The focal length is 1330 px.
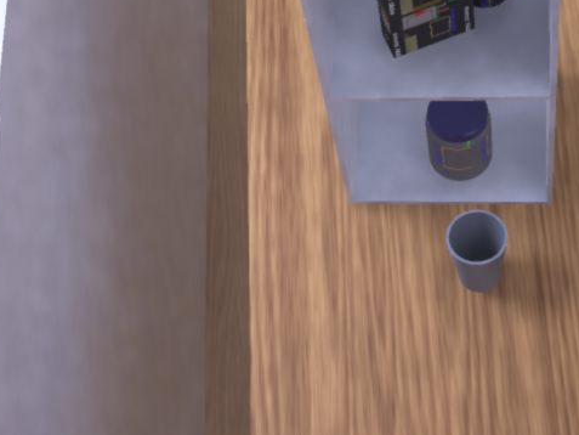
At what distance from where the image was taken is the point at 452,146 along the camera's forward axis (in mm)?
1491

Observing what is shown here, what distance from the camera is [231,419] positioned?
2414 millimetres

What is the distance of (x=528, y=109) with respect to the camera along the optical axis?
5.227ft

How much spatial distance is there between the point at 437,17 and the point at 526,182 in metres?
0.283

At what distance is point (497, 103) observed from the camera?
1604mm

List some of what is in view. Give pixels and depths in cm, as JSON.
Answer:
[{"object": "jar", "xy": [459, 137], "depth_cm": 147.6}, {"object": "cup", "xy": [477, 246], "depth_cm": 149.7}]

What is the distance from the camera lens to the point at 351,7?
1.429 metres

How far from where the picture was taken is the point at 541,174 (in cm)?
154.9

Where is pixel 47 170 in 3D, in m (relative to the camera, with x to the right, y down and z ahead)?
(-0.294, -0.057, 1.626)

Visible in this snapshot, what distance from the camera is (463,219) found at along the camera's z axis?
1.449 m

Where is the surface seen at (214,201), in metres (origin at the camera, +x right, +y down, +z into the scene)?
(-0.149, -0.033, 2.639)

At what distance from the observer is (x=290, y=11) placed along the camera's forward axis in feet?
5.662
